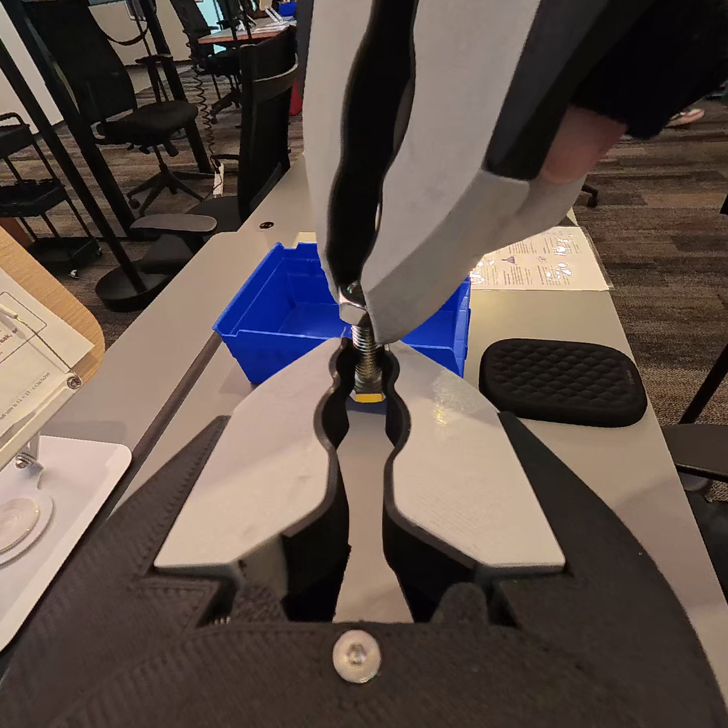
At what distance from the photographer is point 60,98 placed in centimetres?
204.2

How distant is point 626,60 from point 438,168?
0.035m

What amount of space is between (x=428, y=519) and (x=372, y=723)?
3.1 cm

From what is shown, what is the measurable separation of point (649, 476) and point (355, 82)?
461 mm

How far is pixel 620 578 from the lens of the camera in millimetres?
61

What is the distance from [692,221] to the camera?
2.085m

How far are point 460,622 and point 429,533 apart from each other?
1.5 cm

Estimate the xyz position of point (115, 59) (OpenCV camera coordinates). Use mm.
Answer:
(-1484, -1823, 2518)

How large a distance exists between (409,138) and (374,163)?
27 mm

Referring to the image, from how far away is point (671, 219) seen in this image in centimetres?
211.9

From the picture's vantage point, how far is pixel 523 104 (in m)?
0.065

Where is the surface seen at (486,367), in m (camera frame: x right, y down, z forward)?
(0.156, 0.005, 0.512)

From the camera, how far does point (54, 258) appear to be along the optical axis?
2246 mm

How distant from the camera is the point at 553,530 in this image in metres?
0.068

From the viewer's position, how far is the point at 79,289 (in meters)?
2.203

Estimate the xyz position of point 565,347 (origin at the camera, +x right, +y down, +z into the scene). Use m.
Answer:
(0.262, -0.021, 0.523)

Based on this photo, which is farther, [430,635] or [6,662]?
[6,662]

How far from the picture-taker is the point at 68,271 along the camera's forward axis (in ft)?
7.669

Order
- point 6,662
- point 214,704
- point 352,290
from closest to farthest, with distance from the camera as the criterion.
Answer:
1. point 214,704
2. point 352,290
3. point 6,662

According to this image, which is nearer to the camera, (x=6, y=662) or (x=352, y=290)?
(x=352, y=290)

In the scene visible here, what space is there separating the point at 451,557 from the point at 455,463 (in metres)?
0.021

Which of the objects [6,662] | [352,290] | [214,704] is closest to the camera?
[214,704]
